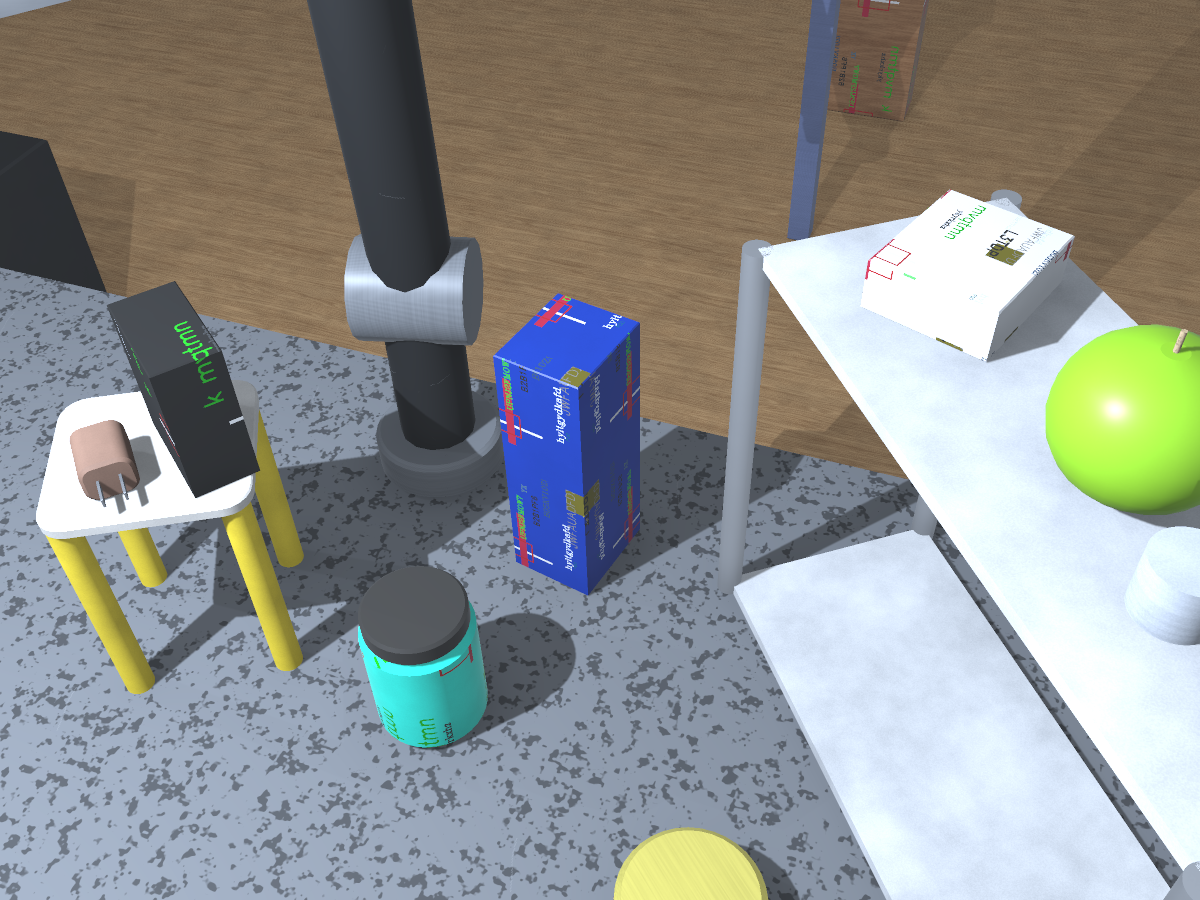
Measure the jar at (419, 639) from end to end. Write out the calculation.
Actual size ≈ 11.6 cm
Edges: (402, 568), (445, 743)
Apparent size = √((445 − 402)² + (743 − 568)²) = 180 px
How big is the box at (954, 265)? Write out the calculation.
Actual size ≈ 8.0 cm
Edges: (893, 238), (1040, 303)
Apparent size = √((1040 − 893)² + (303 − 238)²) = 161 px
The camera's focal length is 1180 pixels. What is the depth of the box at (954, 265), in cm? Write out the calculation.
Distance from the camera = focal length × actual size / apparent size = 1180 × 8.0 / 161 = 58.6 cm
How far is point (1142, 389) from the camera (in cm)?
45.3
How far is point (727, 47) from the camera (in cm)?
288.5
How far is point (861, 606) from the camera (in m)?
0.82
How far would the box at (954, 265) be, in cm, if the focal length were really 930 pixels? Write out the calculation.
Distance from the camera = focal length × actual size / apparent size = 930 × 8.0 / 161 = 46.2 cm
